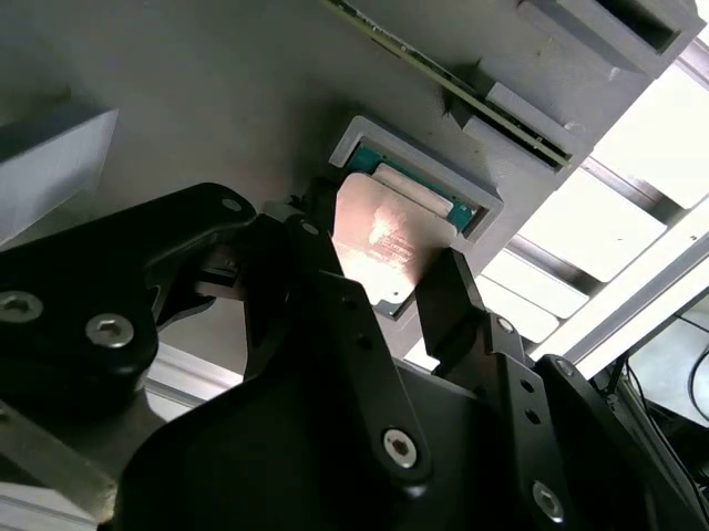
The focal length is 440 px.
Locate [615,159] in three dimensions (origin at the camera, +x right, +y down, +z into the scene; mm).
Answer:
(92, -36, 153)

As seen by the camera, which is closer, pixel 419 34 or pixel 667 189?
pixel 419 34

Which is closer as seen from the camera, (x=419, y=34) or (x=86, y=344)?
(x=86, y=344)

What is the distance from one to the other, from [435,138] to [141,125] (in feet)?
0.32

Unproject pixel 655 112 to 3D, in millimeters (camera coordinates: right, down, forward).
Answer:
(100, -50, 143)

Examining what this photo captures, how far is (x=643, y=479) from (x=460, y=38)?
0.389ft

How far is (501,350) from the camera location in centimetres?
10.5

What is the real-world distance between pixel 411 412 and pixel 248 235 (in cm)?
5.8

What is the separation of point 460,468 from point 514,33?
4.66 inches

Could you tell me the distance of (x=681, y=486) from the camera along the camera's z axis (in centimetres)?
88.0

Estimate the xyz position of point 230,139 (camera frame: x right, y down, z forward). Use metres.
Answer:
(-0.041, -0.041, 0.147)

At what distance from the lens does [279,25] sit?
0.420ft

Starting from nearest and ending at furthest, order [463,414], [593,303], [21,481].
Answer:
[21,481], [463,414], [593,303]

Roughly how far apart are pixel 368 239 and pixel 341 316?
0.07 m

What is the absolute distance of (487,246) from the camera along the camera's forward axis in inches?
6.51

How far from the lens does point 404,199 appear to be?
13.9cm

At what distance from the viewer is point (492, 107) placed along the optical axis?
0.382 ft

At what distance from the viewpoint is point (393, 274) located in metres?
0.15

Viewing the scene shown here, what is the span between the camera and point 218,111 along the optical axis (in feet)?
0.47

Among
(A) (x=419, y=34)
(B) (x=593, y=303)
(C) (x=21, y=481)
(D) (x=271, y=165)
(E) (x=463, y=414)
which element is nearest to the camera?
(C) (x=21, y=481)

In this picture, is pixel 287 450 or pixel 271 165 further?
pixel 271 165

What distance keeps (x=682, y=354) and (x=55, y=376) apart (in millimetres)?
1418

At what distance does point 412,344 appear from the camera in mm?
194
